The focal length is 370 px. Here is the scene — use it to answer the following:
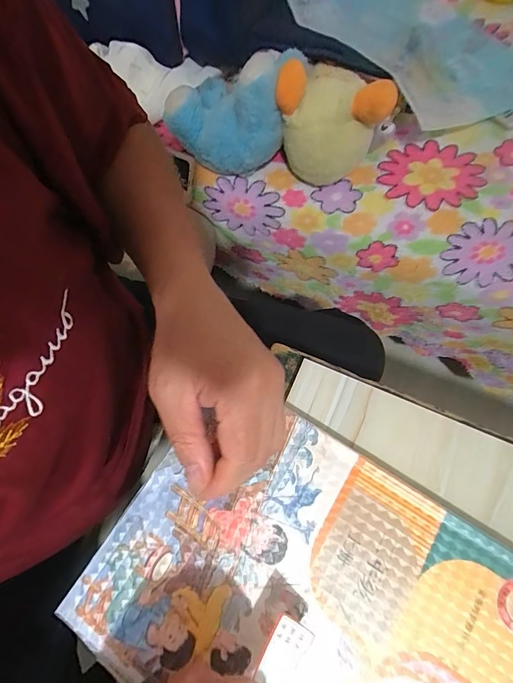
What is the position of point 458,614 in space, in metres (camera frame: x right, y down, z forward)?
(0.122, 0.165, 0.224)

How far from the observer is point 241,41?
0.549 metres

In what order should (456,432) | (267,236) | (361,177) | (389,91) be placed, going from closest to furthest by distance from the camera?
(456,432) < (389,91) < (361,177) < (267,236)

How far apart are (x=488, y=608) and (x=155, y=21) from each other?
778 mm

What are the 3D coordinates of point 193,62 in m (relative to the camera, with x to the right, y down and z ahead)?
(-0.101, -0.447, 0.592)

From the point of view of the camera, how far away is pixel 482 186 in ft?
1.747

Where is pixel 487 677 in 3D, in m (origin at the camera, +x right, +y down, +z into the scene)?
(0.132, 0.192, 0.211)

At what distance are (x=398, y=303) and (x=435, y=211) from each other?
151 mm

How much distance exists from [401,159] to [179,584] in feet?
1.948

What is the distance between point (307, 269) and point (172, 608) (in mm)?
520

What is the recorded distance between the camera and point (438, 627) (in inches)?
8.74

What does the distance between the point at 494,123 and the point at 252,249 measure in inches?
16.41

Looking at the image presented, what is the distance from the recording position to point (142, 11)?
558 mm

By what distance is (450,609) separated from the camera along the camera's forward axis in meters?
0.225

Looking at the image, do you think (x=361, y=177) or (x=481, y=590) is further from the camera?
(x=361, y=177)

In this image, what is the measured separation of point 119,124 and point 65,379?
18.4 centimetres

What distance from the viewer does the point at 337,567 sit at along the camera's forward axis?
0.233m

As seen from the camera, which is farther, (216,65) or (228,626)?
(216,65)

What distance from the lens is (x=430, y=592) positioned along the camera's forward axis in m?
0.228

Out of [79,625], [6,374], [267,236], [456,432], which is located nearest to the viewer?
[6,374]

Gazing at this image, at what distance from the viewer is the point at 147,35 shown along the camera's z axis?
574 mm

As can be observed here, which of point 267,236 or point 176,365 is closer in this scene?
point 176,365

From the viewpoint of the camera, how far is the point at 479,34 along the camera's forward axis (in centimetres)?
63.3
